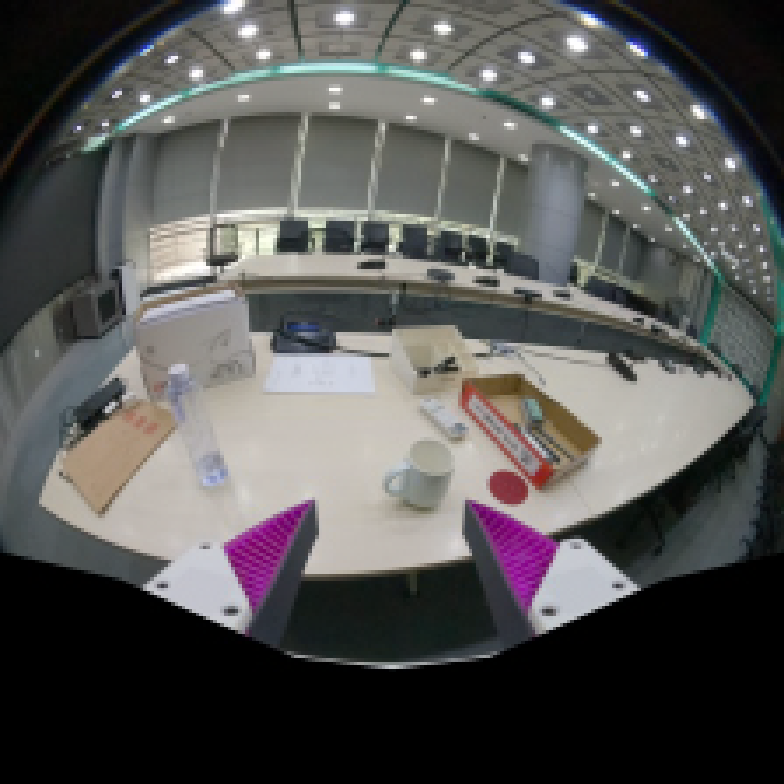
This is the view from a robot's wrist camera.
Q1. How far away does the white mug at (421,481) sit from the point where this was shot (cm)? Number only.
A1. 46.6

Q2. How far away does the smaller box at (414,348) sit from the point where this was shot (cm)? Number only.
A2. 86.4

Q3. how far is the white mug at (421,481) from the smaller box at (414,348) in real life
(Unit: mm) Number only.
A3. 477

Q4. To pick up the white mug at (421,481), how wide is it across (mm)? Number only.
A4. 106

